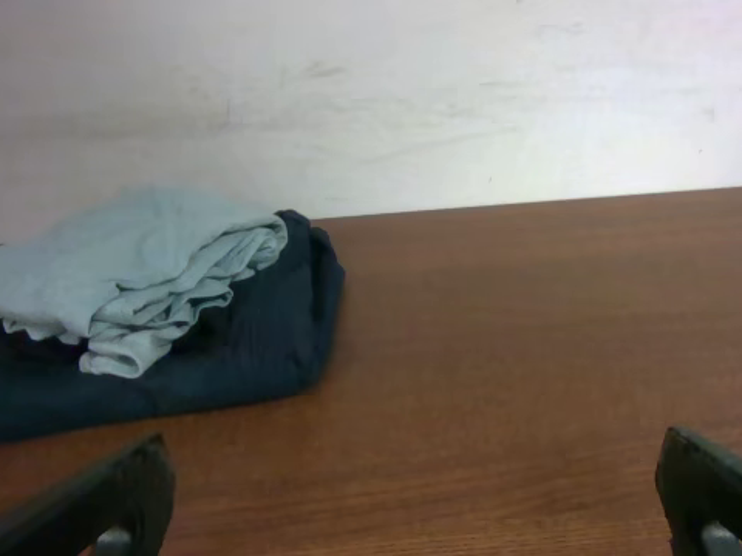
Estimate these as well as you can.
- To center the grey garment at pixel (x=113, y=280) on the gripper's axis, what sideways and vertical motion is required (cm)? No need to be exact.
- left 20 centimeters; down 7 centimeters
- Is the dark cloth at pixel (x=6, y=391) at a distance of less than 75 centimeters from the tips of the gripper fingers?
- yes
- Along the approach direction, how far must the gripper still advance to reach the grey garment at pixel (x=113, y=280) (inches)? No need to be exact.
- 9 inches
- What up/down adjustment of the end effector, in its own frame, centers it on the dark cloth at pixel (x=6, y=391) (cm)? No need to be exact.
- down 13 centimeters
